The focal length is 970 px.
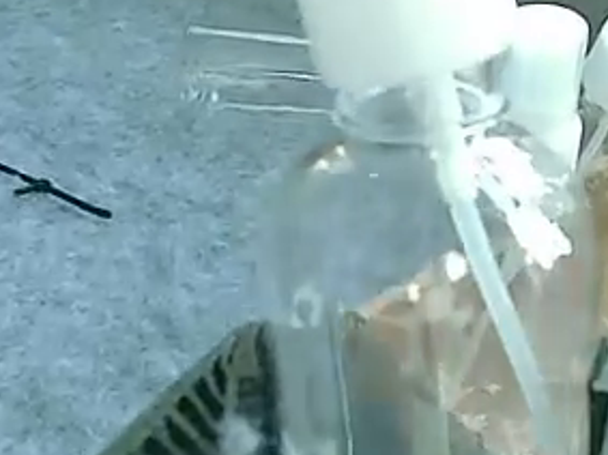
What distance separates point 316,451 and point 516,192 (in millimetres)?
40

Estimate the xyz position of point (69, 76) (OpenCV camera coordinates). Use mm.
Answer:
(-101, -67, 443)

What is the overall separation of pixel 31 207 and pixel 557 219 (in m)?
0.302

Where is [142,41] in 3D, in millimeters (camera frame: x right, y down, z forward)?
(-74, -86, 462)

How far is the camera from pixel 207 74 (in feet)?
1.448

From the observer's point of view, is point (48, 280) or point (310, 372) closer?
point (310, 372)

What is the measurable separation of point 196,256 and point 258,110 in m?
0.090

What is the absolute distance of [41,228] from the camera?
1.210 feet

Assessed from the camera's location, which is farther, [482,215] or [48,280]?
[48,280]

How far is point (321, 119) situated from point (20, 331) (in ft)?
0.486

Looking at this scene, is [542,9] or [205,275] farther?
[205,275]

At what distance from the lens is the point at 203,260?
352 millimetres

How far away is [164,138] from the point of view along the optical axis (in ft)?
1.332

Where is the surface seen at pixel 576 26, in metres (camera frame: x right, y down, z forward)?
(0.056, -0.041, 0.192)

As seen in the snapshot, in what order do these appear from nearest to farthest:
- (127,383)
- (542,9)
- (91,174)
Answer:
(542,9), (127,383), (91,174)

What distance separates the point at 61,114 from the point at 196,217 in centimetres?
9.0

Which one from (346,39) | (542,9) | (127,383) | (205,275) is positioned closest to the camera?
(346,39)

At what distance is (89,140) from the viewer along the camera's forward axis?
1.334 feet

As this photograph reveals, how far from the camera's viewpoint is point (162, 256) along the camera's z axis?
355 millimetres

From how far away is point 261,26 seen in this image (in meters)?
0.470

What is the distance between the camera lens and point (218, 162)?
0.393m

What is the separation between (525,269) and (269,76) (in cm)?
34.5

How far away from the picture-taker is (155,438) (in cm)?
10.4
